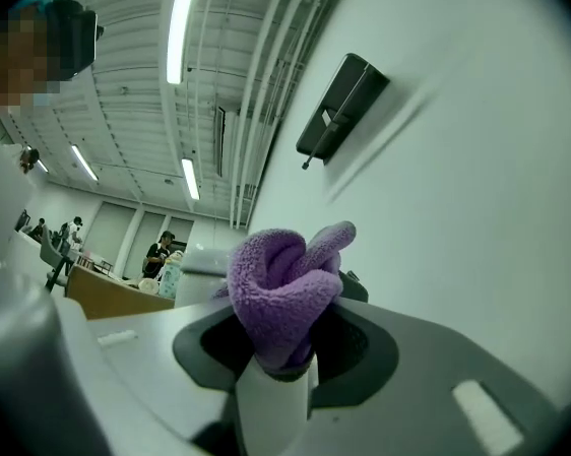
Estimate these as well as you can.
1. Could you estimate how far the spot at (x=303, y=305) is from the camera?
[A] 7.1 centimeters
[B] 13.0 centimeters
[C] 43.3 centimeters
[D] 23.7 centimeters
[A] 7.1 centimeters
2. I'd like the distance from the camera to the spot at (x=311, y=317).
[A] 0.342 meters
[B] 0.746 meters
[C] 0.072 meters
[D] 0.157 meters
[C] 0.072 meters
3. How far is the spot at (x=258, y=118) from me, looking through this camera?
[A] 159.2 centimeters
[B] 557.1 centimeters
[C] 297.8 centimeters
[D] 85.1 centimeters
[A] 159.2 centimeters
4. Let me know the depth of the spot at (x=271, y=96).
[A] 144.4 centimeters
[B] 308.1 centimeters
[A] 144.4 centimeters
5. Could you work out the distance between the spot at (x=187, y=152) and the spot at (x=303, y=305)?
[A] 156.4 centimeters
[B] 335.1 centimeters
[B] 335.1 centimeters
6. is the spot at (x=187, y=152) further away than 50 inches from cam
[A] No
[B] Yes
[B] Yes
